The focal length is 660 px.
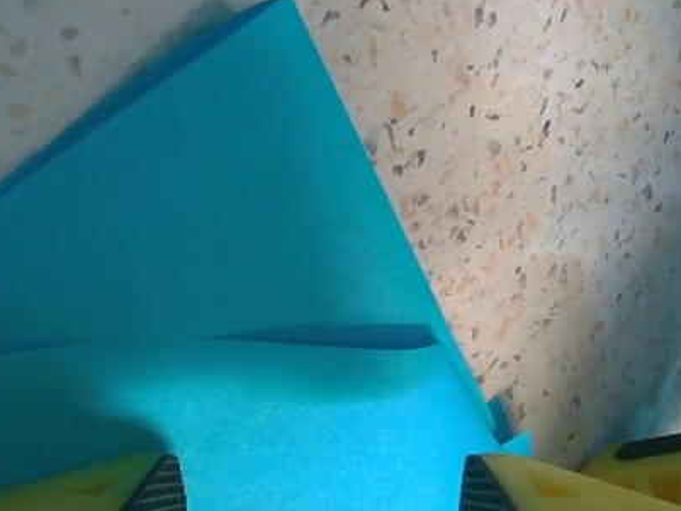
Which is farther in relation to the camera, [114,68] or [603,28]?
[603,28]

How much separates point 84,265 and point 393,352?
0.174 ft

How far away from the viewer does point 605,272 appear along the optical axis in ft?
0.491

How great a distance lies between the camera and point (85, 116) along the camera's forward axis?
0.228 ft

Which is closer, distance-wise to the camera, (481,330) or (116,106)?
(116,106)

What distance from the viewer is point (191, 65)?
0.240 ft

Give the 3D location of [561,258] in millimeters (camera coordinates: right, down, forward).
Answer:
(45, 1, 137)

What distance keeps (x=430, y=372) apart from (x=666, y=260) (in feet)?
0.280

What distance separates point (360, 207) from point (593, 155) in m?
0.061

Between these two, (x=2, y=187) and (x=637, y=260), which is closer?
(x=2, y=187)

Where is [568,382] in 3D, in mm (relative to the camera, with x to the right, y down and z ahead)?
(53, 29, 156)

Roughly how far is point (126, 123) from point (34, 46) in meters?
0.012

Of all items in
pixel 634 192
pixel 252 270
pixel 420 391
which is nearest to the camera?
pixel 252 270

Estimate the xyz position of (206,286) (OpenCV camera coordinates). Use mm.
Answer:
(-17, 4, 84)

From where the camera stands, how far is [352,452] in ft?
0.363

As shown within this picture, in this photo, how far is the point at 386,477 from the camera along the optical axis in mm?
119

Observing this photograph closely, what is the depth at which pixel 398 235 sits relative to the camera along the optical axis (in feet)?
0.335

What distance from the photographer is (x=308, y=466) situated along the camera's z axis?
0.106 meters

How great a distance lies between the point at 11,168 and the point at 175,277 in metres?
0.023

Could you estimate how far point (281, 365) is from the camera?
95 millimetres

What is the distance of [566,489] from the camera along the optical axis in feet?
0.252

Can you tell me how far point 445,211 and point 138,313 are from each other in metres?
0.054

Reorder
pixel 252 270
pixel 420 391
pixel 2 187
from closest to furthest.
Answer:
pixel 2 187, pixel 252 270, pixel 420 391
